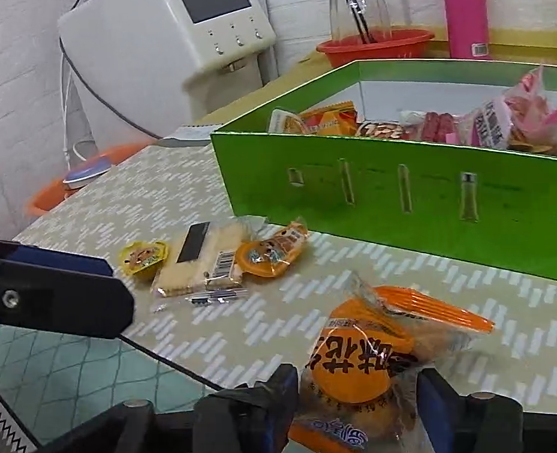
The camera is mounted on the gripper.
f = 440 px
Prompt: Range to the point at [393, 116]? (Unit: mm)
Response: 444 mm

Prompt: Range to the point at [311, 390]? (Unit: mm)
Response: 140 mm

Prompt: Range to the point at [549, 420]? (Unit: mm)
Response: 75 mm

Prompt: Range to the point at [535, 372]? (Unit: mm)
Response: 157 mm

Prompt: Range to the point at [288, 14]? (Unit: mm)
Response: 841 mm

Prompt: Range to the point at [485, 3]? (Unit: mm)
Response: 557 mm

